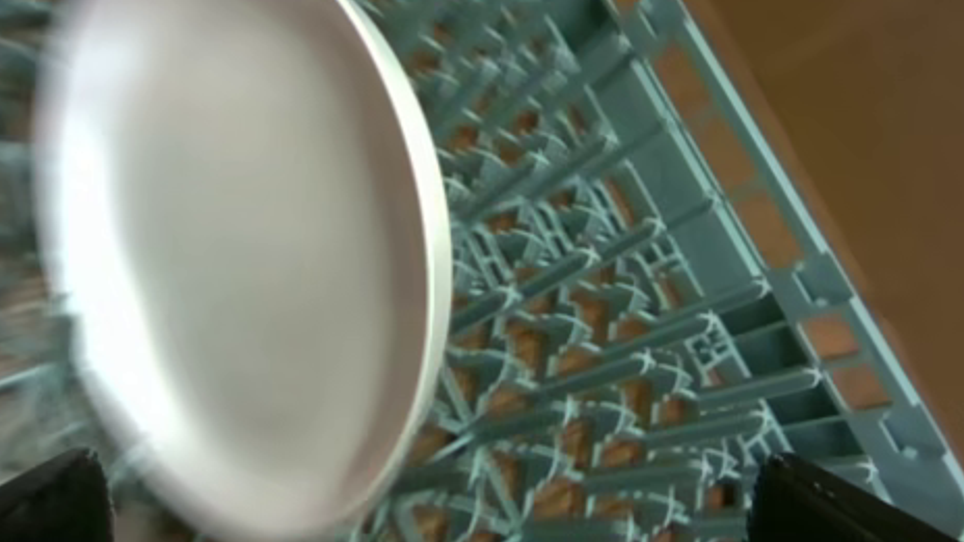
Q: How far must I push the gripper forward so the fingertips line up with the dish rack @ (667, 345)?
A. 11.0 inches B. 20.2 inches C. 3.2 inches D. 5.9 inches
A: A
Q: Which direction and how far sideways to align the fingertips with the dish rack?
A. 5.7 inches left B. 5.7 inches right
A: B
